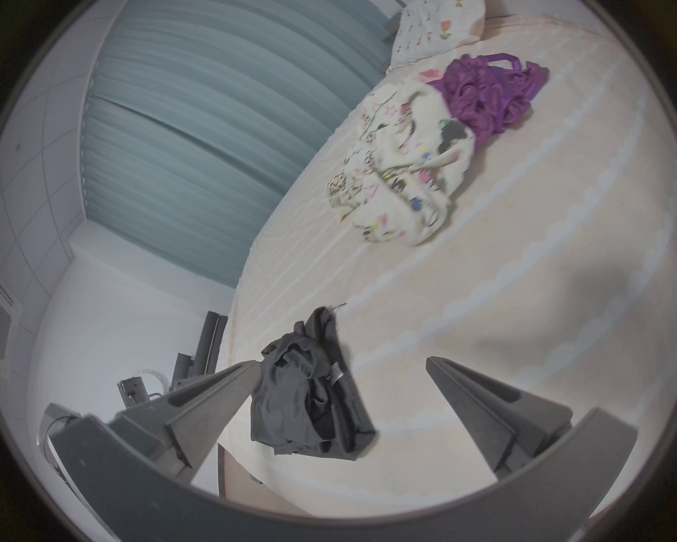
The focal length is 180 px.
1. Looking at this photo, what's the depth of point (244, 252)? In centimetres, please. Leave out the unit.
202.9
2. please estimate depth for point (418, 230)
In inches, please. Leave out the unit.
7.0
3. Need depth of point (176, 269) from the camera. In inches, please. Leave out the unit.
77.6
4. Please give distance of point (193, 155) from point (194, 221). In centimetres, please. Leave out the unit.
71.6
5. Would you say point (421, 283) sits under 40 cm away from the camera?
Yes.
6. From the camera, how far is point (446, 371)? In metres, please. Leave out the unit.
0.069
